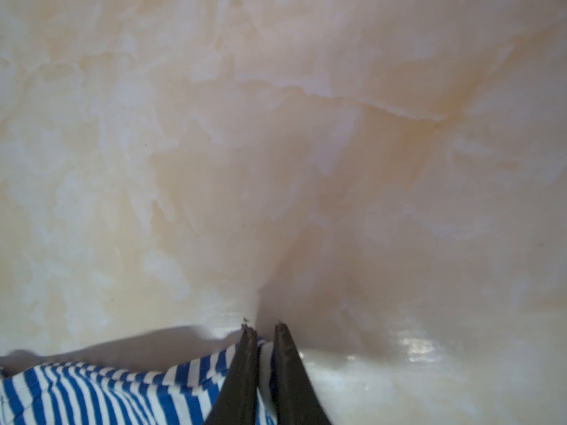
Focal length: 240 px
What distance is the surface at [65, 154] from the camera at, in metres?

Somewhere near 0.103 m.

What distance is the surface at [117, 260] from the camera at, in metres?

Somewhere near 0.107 m.

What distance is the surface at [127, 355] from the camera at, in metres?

Somewhere near 0.114 m.

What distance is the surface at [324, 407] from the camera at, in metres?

Somewhere near 0.103 m.

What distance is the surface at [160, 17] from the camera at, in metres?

Somewhere near 0.089 m.

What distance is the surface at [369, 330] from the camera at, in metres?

Somewhere near 0.096 m.

